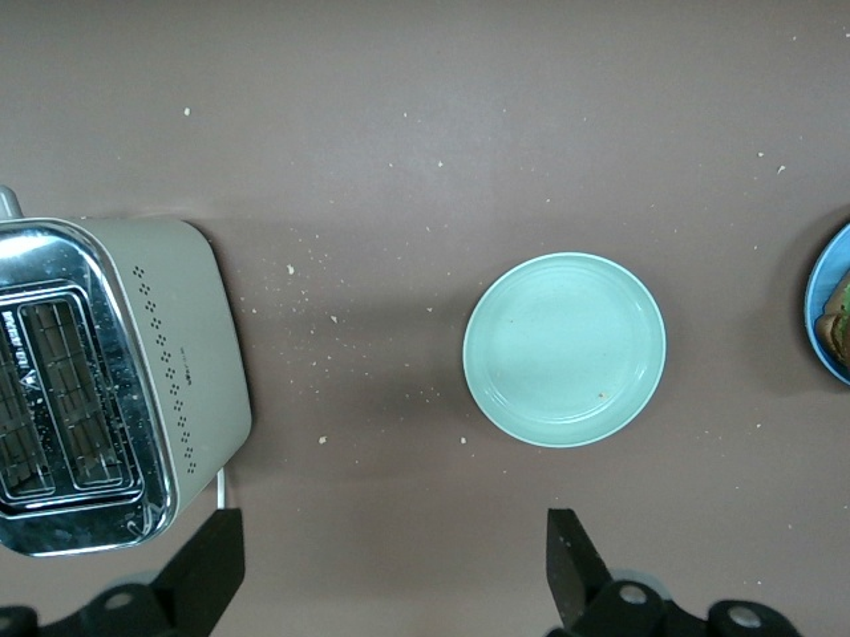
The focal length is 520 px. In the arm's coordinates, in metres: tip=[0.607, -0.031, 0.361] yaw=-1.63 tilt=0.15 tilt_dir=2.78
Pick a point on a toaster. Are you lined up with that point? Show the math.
Toaster: pixel (125, 410)
Going straight down, the gripper lands at: (435, 301)
Offset right in the picture ≈ -0.213 m
Offset up in the picture ≈ -0.040 m
Picture right, in the arm's axes = (cos(yaw), sin(yaw)) = (cos(-1.63), sin(-1.63)) = (-0.059, -0.998)
Picture up, in the arm's axes = (-sin(yaw), cos(yaw)) = (0.998, -0.059)
Move = offset right * picture right + offset up * picture up = -0.213 * (-0.059, -0.998) + (-0.040) * (0.998, -0.059) = (-0.027, 0.215) m
Goal = tip + move = (0.607, -0.031) + (-0.027, 0.215) = (0.580, 0.184) m
Length of the move = sqrt((-0.027)^2 + 0.215^2) = 0.217 m
Lined up (within 0.02 m)? 0.217 >= 0.02, so no
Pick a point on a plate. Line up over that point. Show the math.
Plate: pixel (565, 344)
Going straight down, the gripper lands at: (435, 301)
Offset right in the picture ≈ 0.131 m
Offset up in the picture ≈ -0.044 m
Picture right, in the arm's axes = (cos(yaw), sin(yaw)) = (cos(-1.63), sin(-1.63)) = (-0.059, -0.998)
Picture up, in the arm's axes = (-sin(yaw), cos(yaw)) = (0.998, -0.059)
Move = offset right * picture right + offset up * picture up = 0.131 * (-0.059, -0.998) + (-0.044) * (0.998, -0.059) = (-0.052, -0.128) m
Goal = tip + move = (0.607, -0.031) + (-0.052, -0.128) = (0.555, -0.159) m
Length of the move = sqrt((-0.052)^2 + (-0.128)^2) = 0.138 m
Already lined up (within 0.02 m)? 0.138 >= 0.02, so no
